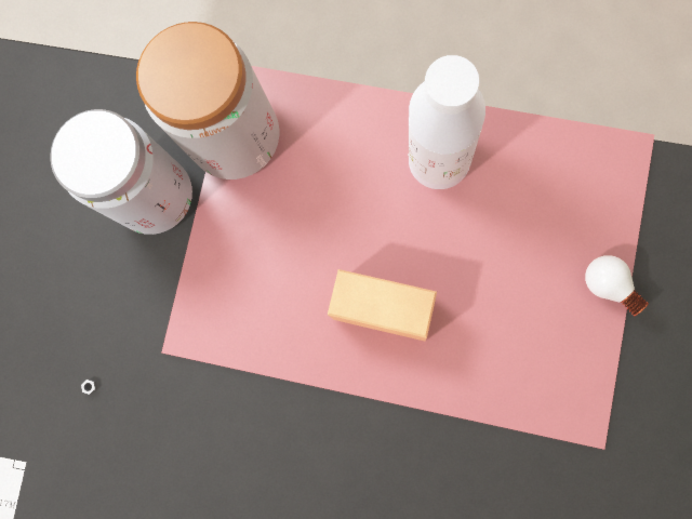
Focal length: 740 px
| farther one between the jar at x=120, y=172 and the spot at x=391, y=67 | the spot at x=391, y=67 |
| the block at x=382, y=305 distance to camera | 19.7 inches |
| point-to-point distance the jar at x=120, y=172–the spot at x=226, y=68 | 3.6 inches |
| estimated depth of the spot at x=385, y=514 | 20.8 inches |
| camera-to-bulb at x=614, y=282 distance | 20.0 inches |
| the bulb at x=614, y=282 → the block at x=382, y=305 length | 6.4 inches |
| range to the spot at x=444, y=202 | 21.9 inches |
